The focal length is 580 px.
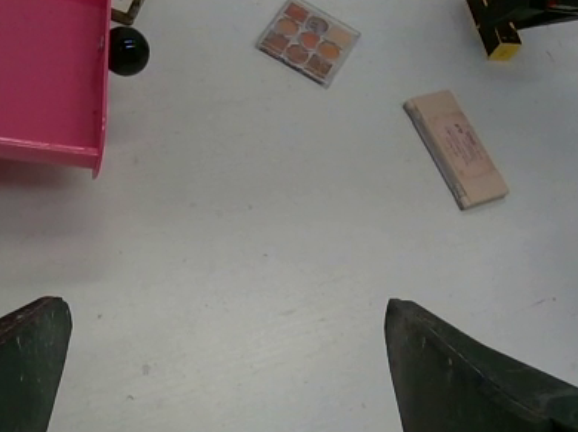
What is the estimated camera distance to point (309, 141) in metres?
0.467

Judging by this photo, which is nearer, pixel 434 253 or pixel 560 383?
pixel 560 383

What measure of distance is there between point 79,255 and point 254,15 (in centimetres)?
26.4

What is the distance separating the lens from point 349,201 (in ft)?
1.481

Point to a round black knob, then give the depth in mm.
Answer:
(128,49), 353 mm

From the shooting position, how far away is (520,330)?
44.2 centimetres

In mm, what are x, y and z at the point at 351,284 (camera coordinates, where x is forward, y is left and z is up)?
(420, -45, -50)

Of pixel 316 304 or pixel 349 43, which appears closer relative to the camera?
pixel 316 304

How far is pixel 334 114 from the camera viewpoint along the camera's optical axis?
48.6cm

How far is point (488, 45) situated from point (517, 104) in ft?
0.205

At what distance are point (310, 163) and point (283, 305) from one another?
0.392 feet

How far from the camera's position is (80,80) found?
0.351 metres

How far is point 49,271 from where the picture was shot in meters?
0.364

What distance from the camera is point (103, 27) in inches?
14.12

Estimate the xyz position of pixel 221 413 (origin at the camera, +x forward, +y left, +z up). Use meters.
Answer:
(0.355, 0.042, -0.124)

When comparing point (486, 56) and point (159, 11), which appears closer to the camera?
point (159, 11)

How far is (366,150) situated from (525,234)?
14.6cm

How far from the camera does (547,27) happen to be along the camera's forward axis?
0.609 metres
